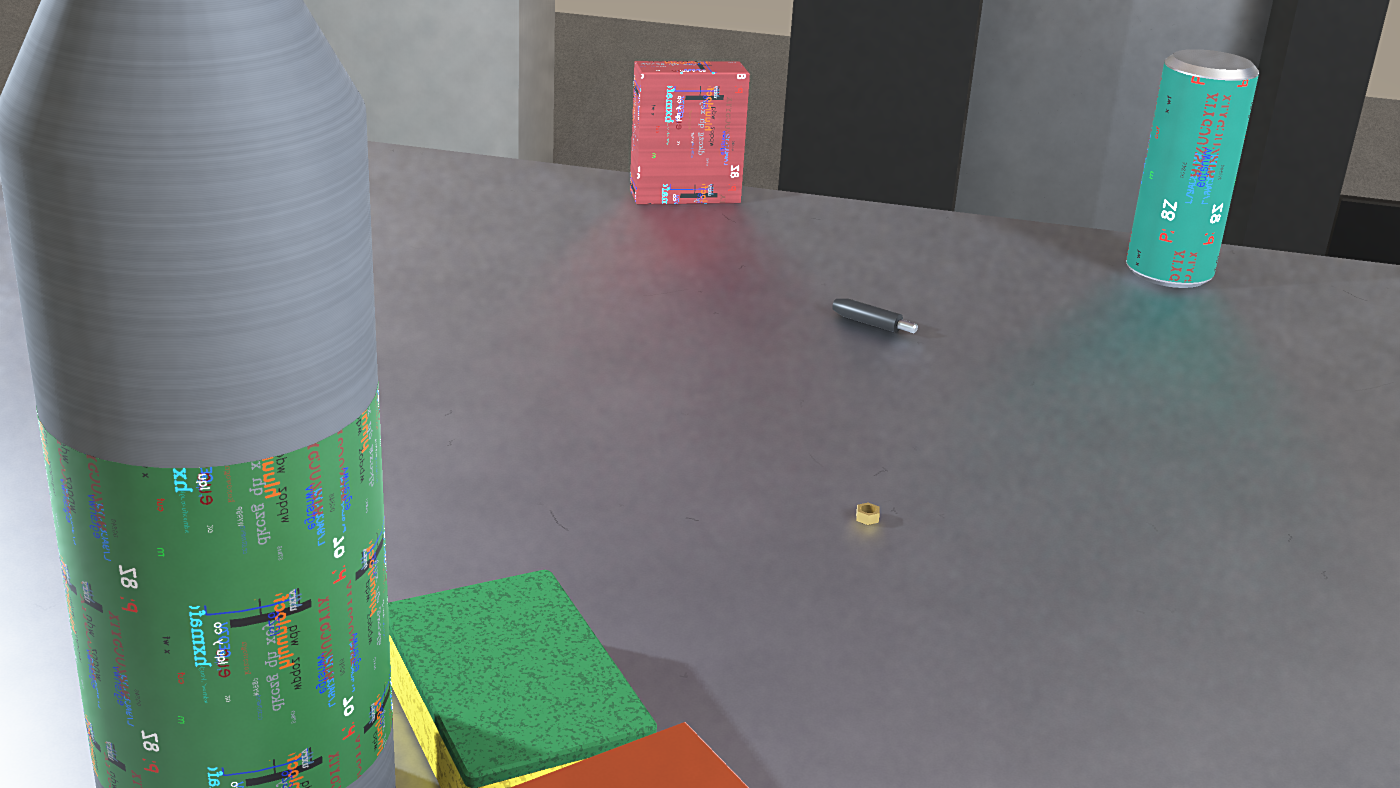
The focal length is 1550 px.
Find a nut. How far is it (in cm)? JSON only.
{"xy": [867, 513], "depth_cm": 67.0}
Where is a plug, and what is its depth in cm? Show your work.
Position in the image: (873, 315)
Edges: (833, 303), (916, 328)
Size in pixels = sqrt((916 - 833)^2 + (328 - 303)^2) = 87 px
Real size ≈ 5.0 cm
Distance from the camera = focal length * real size / size in pixels = 1550 * 5.0 / 87 = 89.1 cm
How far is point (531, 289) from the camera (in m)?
0.88
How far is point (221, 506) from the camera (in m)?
0.39
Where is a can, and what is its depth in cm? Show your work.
Position in the image: (1191, 166)
Edges: (1167, 286), (1214, 51)
Size in pixels = sqrt((1214 - 1167)^2 + (286 - 51)^2) = 240 px
Real size ≈ 13.9 cm
Distance from the camera = focal length * real size / size in pixels = 1550 * 13.9 / 240 = 89.8 cm
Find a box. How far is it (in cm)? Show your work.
Position in the image: (688, 132)
Edges: (687, 203), (692, 61)
Size in pixels = sqrt((692 - 687)^2 + (203 - 61)^2) = 142 px
Real size ≈ 9.2 cm
Distance from the camera = focal length * real size / size in pixels = 1550 * 9.2 / 142 = 100.4 cm
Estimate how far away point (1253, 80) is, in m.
0.88
